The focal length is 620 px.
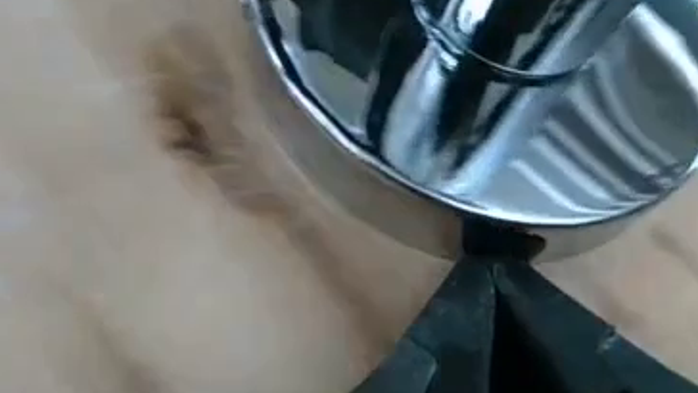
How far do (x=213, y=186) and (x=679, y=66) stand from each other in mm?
96

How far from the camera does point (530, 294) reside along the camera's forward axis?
0.082 meters

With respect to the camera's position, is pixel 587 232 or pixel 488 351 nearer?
pixel 488 351

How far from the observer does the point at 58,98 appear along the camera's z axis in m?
0.121

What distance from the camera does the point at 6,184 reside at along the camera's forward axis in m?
0.113

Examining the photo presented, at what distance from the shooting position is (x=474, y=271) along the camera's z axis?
0.091 m

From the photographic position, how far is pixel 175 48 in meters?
0.128

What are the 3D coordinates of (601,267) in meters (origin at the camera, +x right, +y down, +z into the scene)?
(0.050, 0.014, 0.115)

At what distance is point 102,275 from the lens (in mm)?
107

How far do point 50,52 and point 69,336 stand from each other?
0.055 meters

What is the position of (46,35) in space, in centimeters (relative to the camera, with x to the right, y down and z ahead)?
(-5.7, -3.1, 12.6)

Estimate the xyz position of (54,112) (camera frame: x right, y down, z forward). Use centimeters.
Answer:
(-5.2, -1.5, 11.9)

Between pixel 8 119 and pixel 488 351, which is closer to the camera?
pixel 488 351

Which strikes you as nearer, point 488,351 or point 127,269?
point 488,351

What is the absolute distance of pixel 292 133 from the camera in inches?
4.61

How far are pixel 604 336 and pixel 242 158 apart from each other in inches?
2.91

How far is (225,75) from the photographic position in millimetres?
126

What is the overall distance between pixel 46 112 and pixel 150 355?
0.161ft

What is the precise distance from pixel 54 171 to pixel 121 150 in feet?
0.036

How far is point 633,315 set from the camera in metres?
0.111
